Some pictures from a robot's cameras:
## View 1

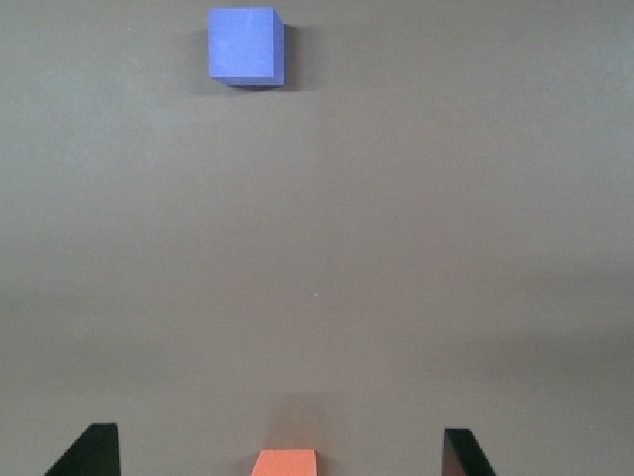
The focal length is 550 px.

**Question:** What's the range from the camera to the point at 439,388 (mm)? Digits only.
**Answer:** 579

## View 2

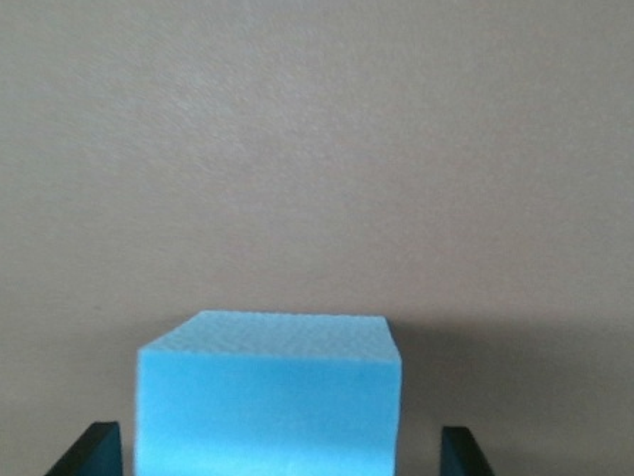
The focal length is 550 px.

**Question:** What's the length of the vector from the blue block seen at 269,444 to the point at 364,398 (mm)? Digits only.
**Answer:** 24

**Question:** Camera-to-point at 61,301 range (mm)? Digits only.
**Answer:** 178

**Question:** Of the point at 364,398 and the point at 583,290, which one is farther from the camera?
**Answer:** point at 583,290

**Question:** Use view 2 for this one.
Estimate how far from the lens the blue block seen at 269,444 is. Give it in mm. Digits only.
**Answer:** 124

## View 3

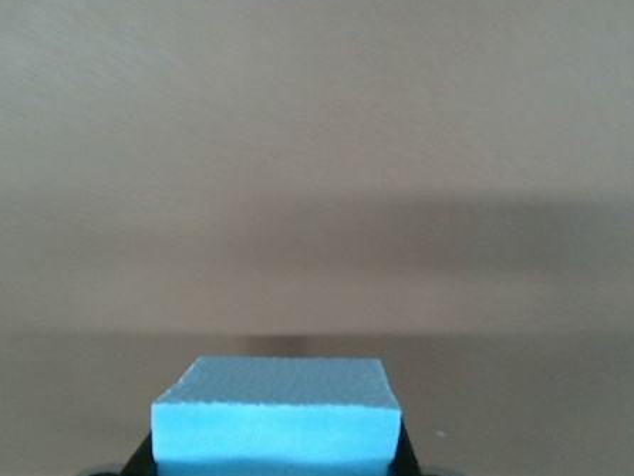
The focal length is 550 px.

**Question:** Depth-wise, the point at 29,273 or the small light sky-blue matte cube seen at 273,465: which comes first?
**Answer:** small light sky-blue matte cube seen at 273,465

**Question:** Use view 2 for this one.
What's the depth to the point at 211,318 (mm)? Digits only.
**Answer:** 165

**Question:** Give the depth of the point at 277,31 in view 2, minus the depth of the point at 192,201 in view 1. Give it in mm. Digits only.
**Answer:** -401

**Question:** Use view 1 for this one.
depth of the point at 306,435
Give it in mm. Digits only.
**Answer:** 600

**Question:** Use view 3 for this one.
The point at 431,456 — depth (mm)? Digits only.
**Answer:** 238

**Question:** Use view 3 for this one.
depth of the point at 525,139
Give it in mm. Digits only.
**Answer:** 212

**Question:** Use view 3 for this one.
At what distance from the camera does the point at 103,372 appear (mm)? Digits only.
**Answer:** 227

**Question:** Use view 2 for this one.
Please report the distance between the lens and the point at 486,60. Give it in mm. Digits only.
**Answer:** 173

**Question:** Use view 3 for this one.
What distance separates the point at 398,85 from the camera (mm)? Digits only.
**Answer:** 207

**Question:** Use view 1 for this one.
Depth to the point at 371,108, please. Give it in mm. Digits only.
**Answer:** 545

